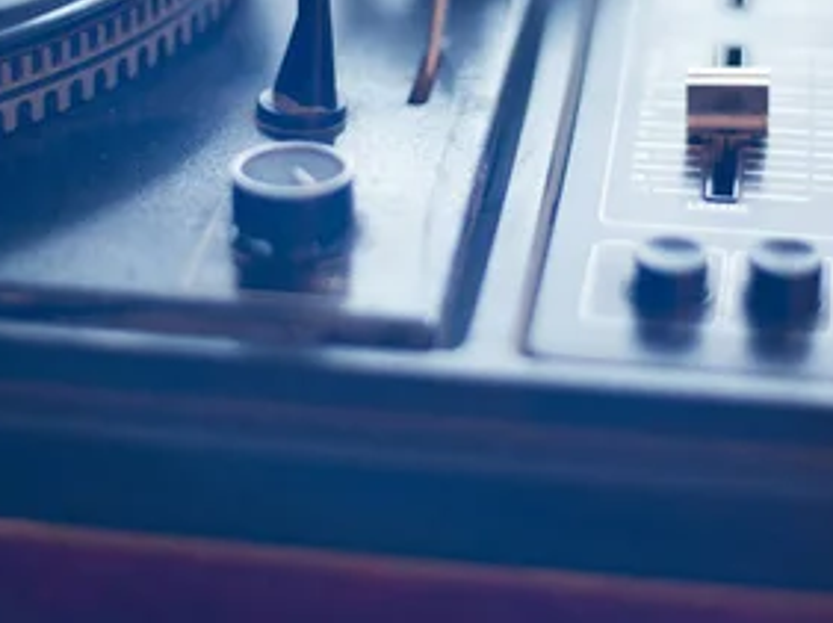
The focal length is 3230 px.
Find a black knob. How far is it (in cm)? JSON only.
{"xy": [290, 202], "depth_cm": 66.4}
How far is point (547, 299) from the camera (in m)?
0.670
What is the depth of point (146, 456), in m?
0.648
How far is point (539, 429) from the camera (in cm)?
64.3
